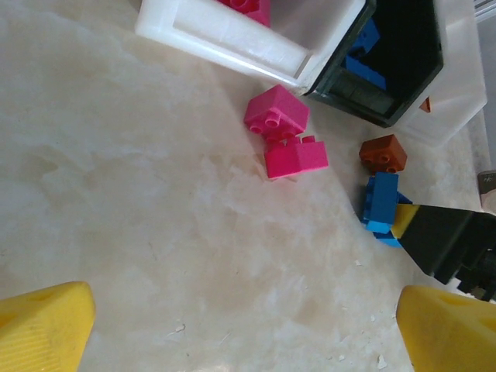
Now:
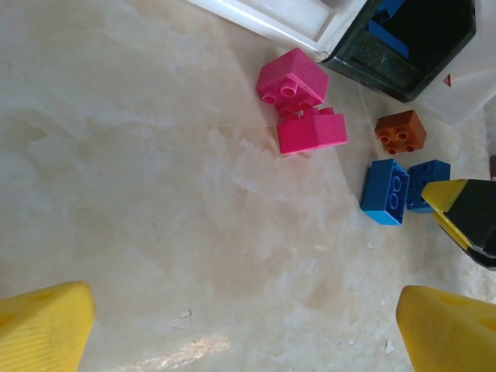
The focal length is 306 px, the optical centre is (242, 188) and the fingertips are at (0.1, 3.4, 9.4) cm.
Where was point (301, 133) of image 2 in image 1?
[285, 159]
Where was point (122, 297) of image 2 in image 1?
[121, 312]
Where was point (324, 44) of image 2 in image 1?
[303, 80]
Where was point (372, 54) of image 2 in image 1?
[349, 87]
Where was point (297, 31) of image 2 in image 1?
[279, 70]
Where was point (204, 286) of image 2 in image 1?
[198, 302]
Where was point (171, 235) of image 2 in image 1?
[167, 254]
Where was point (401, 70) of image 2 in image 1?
[377, 99]
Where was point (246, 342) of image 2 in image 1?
[238, 356]
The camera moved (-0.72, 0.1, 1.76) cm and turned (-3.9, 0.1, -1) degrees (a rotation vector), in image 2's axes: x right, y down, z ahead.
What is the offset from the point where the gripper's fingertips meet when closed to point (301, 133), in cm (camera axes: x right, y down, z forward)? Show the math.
In image 1: (285, 159)
Lens distortion: small
Without the rotation = (285, 159) rotated by (3.9, -0.1, 1) degrees = (286, 139)
Parallax in x = 286 - 301 = -15 px
Pixels from centre = 286 - 242 = 44 px
Depth = (focal length * move right - pixels from centre * move ahead) / parallax = (306 * (-0.72) - 44 * 1.76) / (-15) = (-220.32 - 77.44) / (-15) = -297.76 / (-15) = 19.9 cm
Right of the camera = (x - centre x) * depth / focal length = (301 - 242) * 19.9 / 306 = 3.8 cm
Down from the camera = (y - centre y) * depth / focal length = (133 - 188) * 19.9 / 306 = -3.6 cm
From the fingertips = (right, down, depth) - fingertips = (3.8, -3.6, 19.9) - (0.1, 3.4, 9.4) = (3.7, -7.0, 10.5) cm
Between the fingers? no
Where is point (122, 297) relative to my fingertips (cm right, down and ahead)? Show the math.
In image 1: (121, 312)
Lens distortion: small
Without the rotation = (121, 312) rotated by (3.9, -0.1, 1) degrees = (121, 286)
Parallax in y = 286 - 297 = -11 px
Pixels from centre = 286 - 188 = 98 px
Depth = (focal length * move down - pixels from centre * move ahead) / parallax = (306 * 0.1 - 98 * 1.76) / (-11) = (30.6 - 172.48) / (-11) = -141.88 / (-11) = 12.9 cm
Right of the camera = (x - centre x) * depth / focal length = (122 - 242) * 12.9 / 306 = -5.1 cm
Down from the camera = (y - centre y) * depth / focal length = (297 - 188) * 12.9 / 306 = 4.6 cm
From the fingertips = (right, down, depth) - fingertips = (-5.1, 4.6, 12.9) - (0.1, 3.4, 9.4) = (-5.2, 1.2, 3.5) cm
Between the fingers? no
